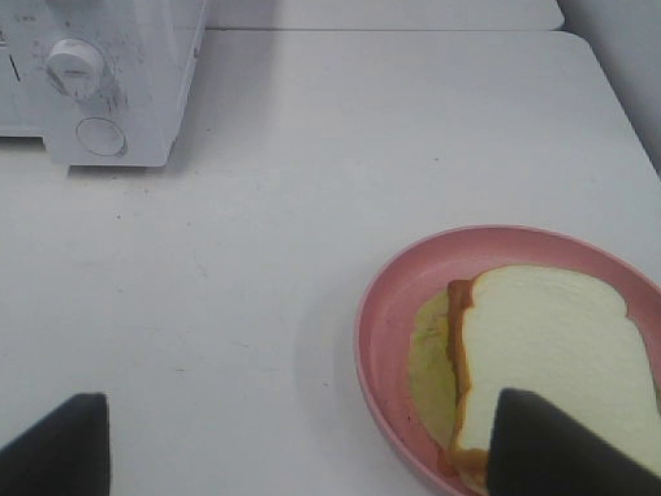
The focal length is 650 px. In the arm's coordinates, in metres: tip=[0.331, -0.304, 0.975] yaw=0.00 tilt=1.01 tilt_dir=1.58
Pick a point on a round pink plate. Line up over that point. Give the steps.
Round pink plate: at (385, 314)
Spot straight below the gripper: below the picture
Error right in the picture ≈ 0.061 m
Error up in the picture ≈ 0.182 m
Picture right, in the arm's axes = (cos(yaw), sin(yaw)) = (cos(0.00), sin(0.00)) = (1.000, 0.000)
Picture up, in the arm's axes = (-sin(yaw), cos(yaw)) = (0.000, 1.000)
Move = error right × picture right + error up × picture up = 0.061 × (1.000, 0.000) + 0.182 × (0.000, 1.000) = (0.061, 0.182) m
New position = tip + move = (0.331, -0.304) + (0.061, 0.182) = (0.392, -0.122) m
Length of the move = √(0.061² + 0.182²) = 0.192 m
Lined up before the move (within 0.02 m)? 0.192 ≥ 0.02, so no
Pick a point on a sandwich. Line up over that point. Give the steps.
Sandwich: at (541, 359)
Spot straight below the gripper: below the picture
Error right in the picture ≈ 0.136 m
Error up in the picture ≈ 0.126 m
Picture right, in the arm's axes = (cos(yaw), sin(yaw)) = (cos(0.00), sin(0.00)) = (1.000, 0.000)
Picture up, in the arm's axes = (-sin(yaw), cos(yaw)) = (0.000, 1.000)
Move = error right × picture right + error up × picture up = 0.136 × (1.000, 0.000) + 0.126 × (0.000, 1.000) = (0.136, 0.126) m
New position = tip + move = (0.331, -0.304) + (0.136, 0.126) = (0.467, -0.178) m
Length of the move = √(0.136² + 0.126²) = 0.185 m
Lined up before the move (within 0.02 m)? 0.185 ≥ 0.02, so no
